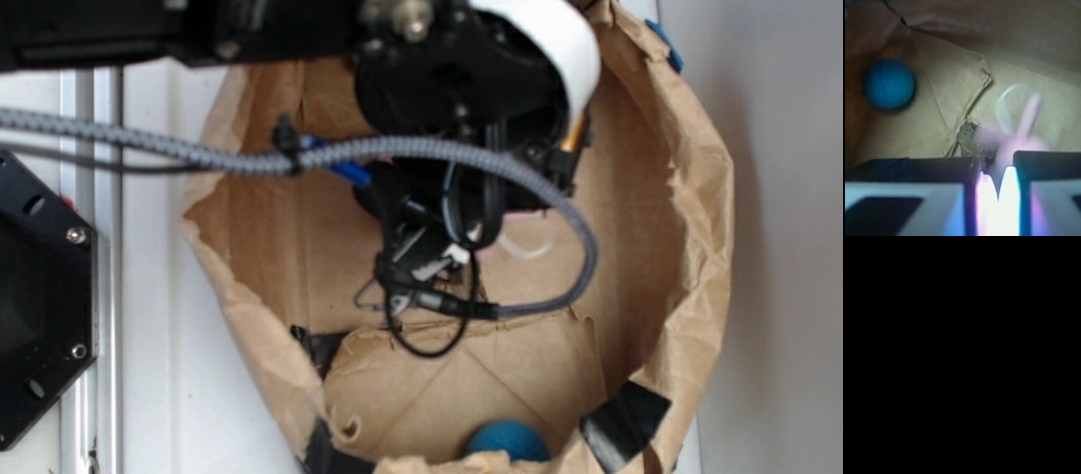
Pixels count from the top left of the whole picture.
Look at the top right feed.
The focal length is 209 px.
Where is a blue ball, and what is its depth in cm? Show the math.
Location: (888, 83)
Edges: (863, 84), (915, 84)
Apparent span = 915 − 863 = 52 px
Real span ≈ 3.9 cm
Depth = focal length × real span ÷ apparent span = 209 × 3.9 ÷ 52 = 15.7 cm
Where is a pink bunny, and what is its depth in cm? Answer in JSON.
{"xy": [1025, 122], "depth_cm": 17.3}
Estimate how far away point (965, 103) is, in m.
0.179
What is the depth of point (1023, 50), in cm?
18.2
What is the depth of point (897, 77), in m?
0.161
